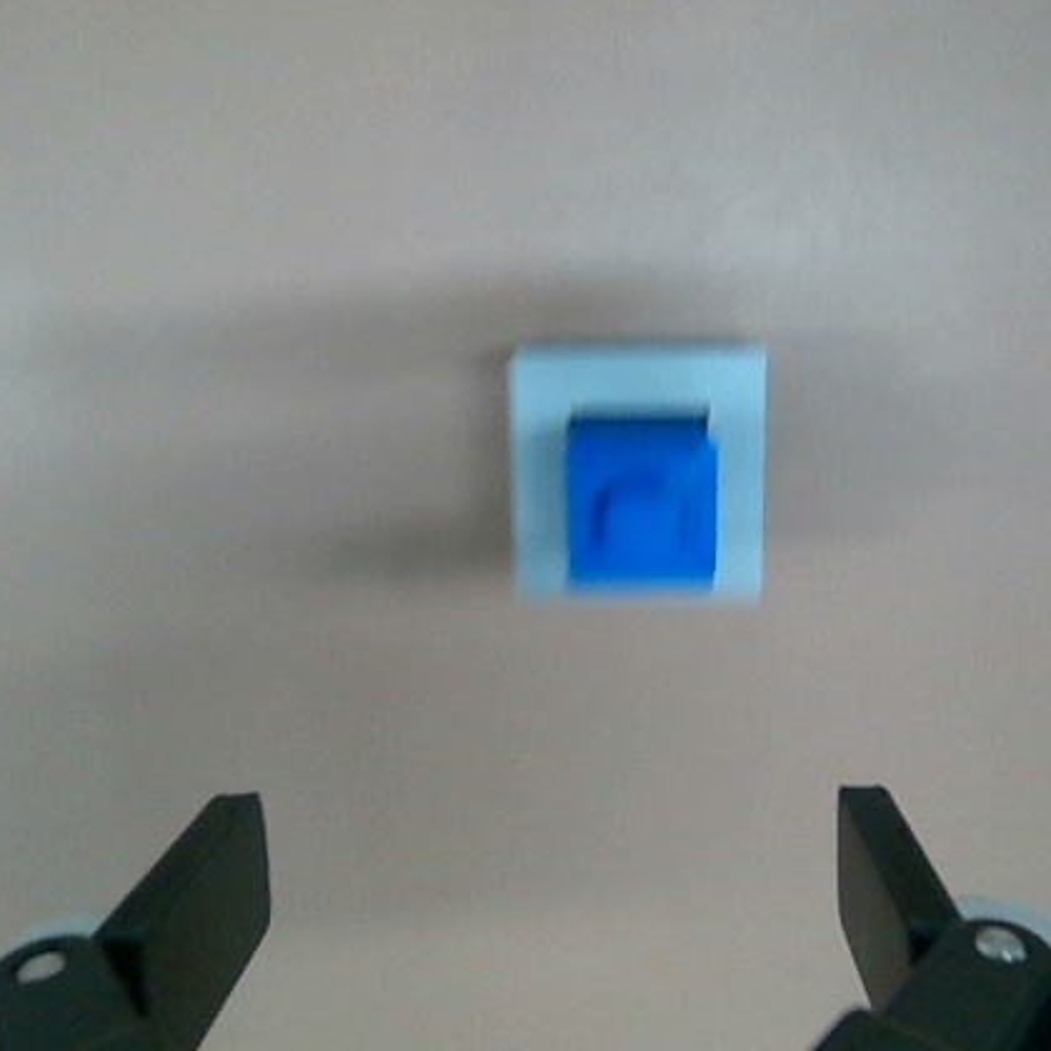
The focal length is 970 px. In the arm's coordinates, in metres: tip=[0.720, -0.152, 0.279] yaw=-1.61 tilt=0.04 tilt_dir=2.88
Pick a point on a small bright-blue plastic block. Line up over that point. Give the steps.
Small bright-blue plastic block: pixel (641, 474)
Going straight down, the gripper lands at: (598, 530)
Gap right in the picture ≈ 0.014 m
Gap up in the picture ≈ 0.018 m
Picture right, in the arm's axes = (cos(yaw), sin(yaw)) = (cos(-1.61), sin(-1.61)) = (-0.039, -0.999)
Picture up, in the arm's axes = (-sin(yaw), cos(yaw)) = (0.999, -0.039)
Move = gap right × picture right + gap up × picture up = 0.014 × (-0.039, -0.999) + 0.018 × (0.999, -0.039) = (0.017, -0.015) m
Goal = tip + move = (0.720, -0.152) + (0.017, -0.015) = (0.737, -0.167) m
Length of the move = √(0.017² + (-0.015)²) = 0.023 m
Lined up before moving (within 0.02 m)? 0.023 ≥ 0.02, so no
